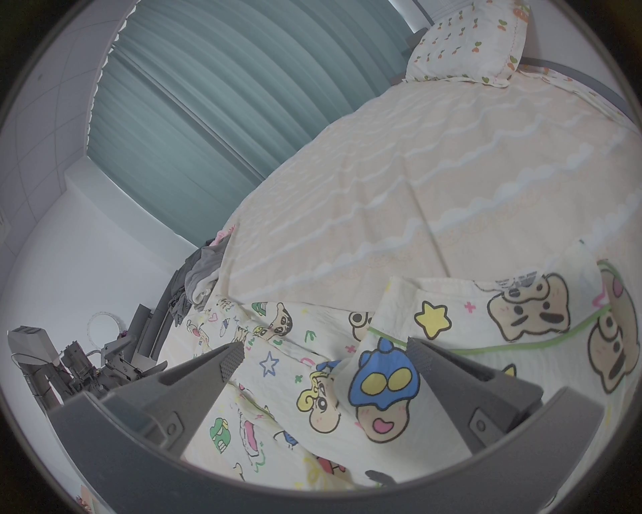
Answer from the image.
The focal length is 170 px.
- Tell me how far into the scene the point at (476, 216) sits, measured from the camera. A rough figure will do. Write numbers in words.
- eleven centimetres
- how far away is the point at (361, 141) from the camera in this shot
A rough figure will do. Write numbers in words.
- thirty-nine centimetres
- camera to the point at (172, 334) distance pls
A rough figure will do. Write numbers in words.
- sixty-four centimetres
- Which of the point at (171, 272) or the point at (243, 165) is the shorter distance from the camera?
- the point at (243, 165)
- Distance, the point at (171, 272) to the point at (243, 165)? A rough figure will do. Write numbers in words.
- one hundred seventy-nine centimetres
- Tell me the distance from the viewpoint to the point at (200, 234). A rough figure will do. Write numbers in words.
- two hundred seven centimetres
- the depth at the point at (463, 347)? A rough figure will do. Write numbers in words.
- seven centimetres
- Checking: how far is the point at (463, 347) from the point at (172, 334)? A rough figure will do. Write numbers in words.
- one hundred four centimetres
